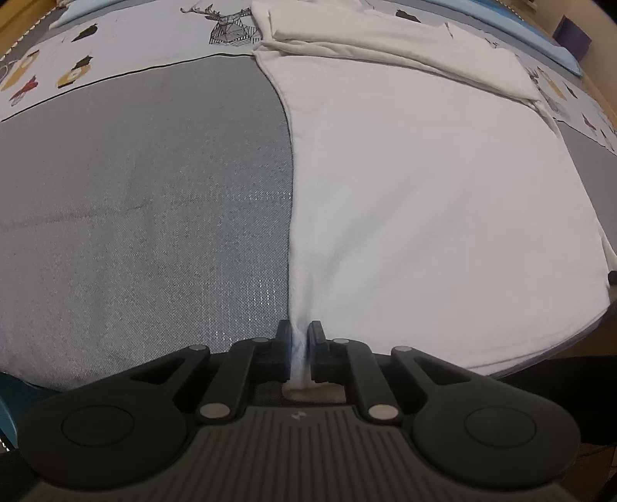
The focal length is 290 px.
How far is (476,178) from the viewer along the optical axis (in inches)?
9.05

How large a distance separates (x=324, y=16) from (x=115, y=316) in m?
0.443

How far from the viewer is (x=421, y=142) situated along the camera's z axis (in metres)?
0.237

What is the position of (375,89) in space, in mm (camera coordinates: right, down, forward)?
(79, -176, 261)

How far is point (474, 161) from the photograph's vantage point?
0.781ft

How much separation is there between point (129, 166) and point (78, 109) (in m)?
0.146

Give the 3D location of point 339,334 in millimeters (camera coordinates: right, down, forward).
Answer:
(23, 44, 160)

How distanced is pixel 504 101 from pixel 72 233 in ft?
1.781

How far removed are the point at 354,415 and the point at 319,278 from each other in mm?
119

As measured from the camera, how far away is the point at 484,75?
305 millimetres

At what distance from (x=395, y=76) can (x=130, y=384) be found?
1.183 ft

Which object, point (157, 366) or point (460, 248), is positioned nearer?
point (157, 366)

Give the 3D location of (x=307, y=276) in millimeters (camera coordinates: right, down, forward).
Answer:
(5, 12, 176)

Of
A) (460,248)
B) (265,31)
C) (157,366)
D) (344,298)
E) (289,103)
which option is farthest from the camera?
(265,31)

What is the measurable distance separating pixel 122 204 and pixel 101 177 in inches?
1.72

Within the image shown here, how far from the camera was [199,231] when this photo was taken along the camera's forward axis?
186 millimetres

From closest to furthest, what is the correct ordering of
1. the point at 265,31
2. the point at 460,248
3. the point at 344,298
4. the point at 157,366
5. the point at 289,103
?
1. the point at 157,366
2. the point at 344,298
3. the point at 460,248
4. the point at 289,103
5. the point at 265,31

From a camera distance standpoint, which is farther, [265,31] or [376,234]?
[265,31]

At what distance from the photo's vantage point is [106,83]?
23.9 centimetres

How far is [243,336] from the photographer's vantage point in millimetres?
164

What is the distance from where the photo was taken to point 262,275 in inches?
7.06

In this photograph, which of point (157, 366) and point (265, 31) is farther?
point (265, 31)

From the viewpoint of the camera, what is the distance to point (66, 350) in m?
0.144
